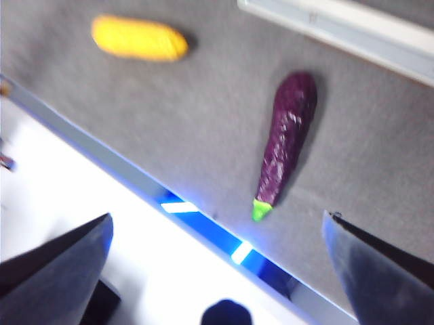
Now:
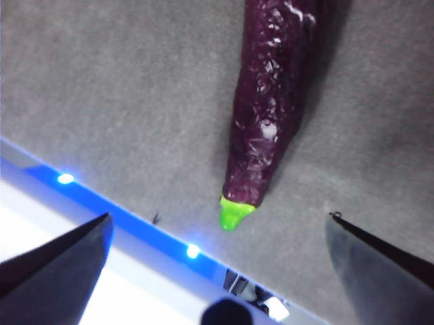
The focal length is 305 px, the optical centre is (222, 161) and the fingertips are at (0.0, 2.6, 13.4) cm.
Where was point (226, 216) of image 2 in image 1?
[255, 211]
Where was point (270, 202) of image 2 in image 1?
[280, 209]
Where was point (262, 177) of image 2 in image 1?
[276, 189]
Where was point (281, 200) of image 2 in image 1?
[286, 208]
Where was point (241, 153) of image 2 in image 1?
[266, 175]
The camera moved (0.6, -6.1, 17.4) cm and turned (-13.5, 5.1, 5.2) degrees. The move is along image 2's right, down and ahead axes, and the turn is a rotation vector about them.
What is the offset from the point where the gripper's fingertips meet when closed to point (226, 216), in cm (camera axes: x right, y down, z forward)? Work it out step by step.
In image 1: (255, 211)
Lens distortion: small
With the camera's turn undone = (255, 211) rotated by (13.5, -5.1, -5.2) degrees = (229, 137)
Disparity in y = 137 − 216 = -79 px
Pixels from centre = 137 − 161 = -24 px
Depth = (focal length × move down − pixels from centre × move ahead) ÷ disparity = (305 × (-6.1) − (-24) × 17.4) ÷ (-79) = (-1860.5 − (-417.6)) ÷ (-79) = -1442.9 ÷ (-79) = 18.3 cm
Right of the camera = (x − centre x) × depth ÷ focal length = (226 − 222) × 18.3 ÷ 305 = 0.2 cm
Down from the camera = (y − centre y) × depth ÷ focal length = (216 − 161) × 18.3 ÷ 305 = 3.3 cm
From the fingertips = (right, down, depth) − fingertips = (0.2, 3.3, 18.3) − (0.0, 2.6, 13.4) = (0.2, 0.7, 4.9) cm
Would the fingertips close on that exact spot? no
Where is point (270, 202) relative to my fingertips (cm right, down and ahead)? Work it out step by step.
In image 1: (280, 209)
Lens distortion: small
With the camera's turn undone = (280, 209) rotated by (13.5, -5.1, -5.2) degrees = (253, 132)
Disparity in y = 132 − 202 = -70 px
Pixels from centre = 132 − 161 = -29 px
Depth = (focal length × move down − pixels from centre × move ahead) ÷ disparity = (305 × (-6.1) − (-29) × 17.4) ÷ (-70) = (-1860.5 − (-504.6)) ÷ (-70) = -1355.9 ÷ (-70) = 19.4 cm
Right of the camera = (x − centre x) × depth ÷ focal length = (270 − 222) × 19.4 ÷ 305 = 3.1 cm
Down from the camera = (y − centre y) × depth ÷ focal length = (202 − 161) × 19.4 ÷ 305 = 2.6 cm
From the fingertips = (right, down, depth) − fingertips = (3.1, 2.6, 19.4) − (0.0, 2.6, 13.4) = (3.1, 0.0, 6.0) cm
Would the fingertips close on that exact spot? no
